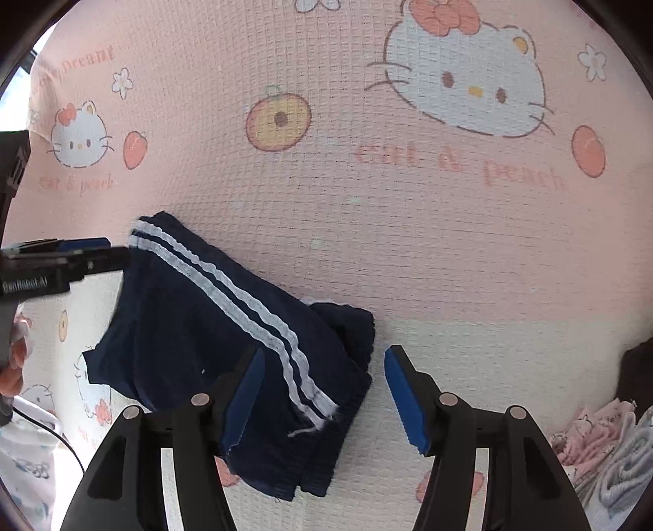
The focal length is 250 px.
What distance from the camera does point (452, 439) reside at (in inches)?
1.96

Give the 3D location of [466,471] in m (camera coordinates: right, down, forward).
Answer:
(0.033, 0.045, 0.038)

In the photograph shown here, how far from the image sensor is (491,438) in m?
0.052

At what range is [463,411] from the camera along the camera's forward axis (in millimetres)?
60

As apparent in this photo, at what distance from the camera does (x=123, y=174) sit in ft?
0.843

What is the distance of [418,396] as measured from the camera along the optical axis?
0.071m

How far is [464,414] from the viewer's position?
2.29 inches

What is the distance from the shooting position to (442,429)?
0.191ft

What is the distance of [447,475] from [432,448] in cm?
1.7

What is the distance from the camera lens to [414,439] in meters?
0.064

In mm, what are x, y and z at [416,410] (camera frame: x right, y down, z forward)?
(28, 41, 67)
